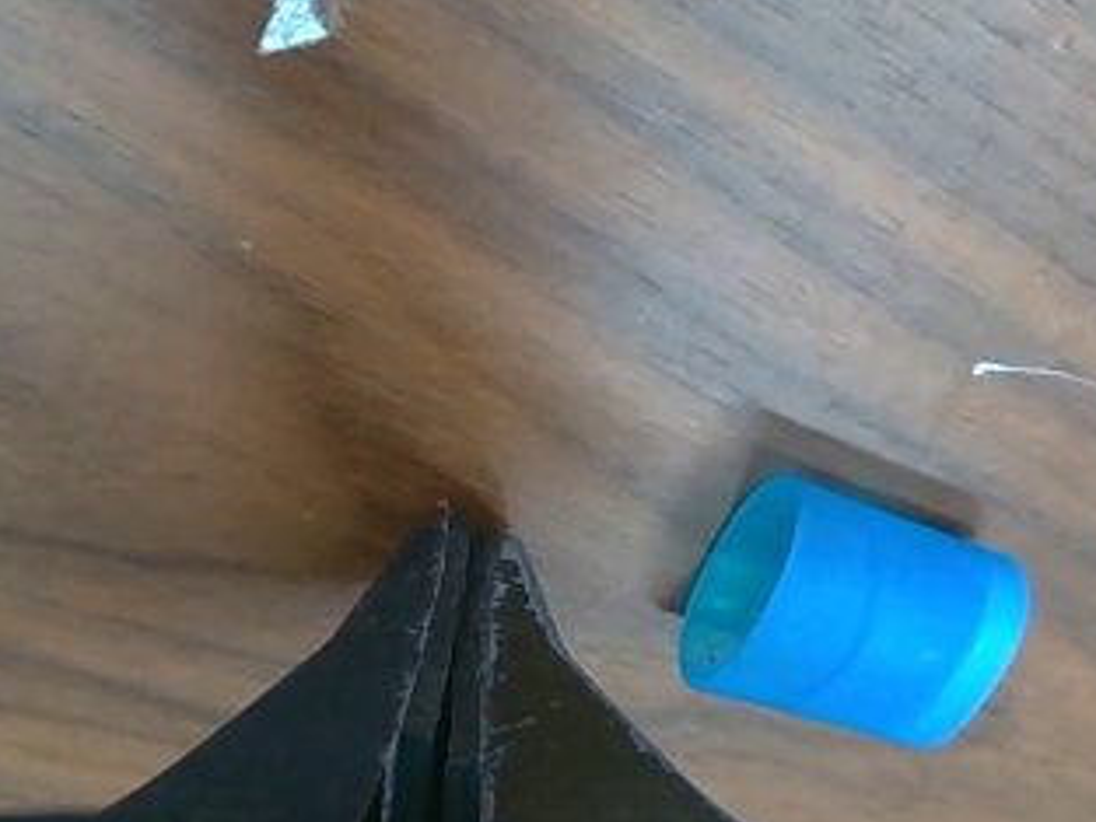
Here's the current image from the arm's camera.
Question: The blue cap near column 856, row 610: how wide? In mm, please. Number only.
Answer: 24

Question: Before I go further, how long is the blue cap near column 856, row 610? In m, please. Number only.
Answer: 0.035

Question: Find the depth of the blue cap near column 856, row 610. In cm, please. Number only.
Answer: 14.2

